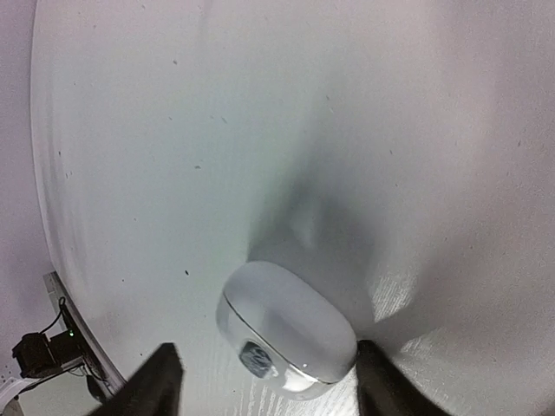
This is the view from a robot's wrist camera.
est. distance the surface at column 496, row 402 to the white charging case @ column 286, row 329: 7.8 cm
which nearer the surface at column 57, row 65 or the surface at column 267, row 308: the surface at column 267, row 308
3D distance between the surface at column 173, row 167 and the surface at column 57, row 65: 27.3 cm
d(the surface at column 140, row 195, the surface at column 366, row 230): 13.6 cm
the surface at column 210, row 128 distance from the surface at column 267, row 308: 7.3 cm
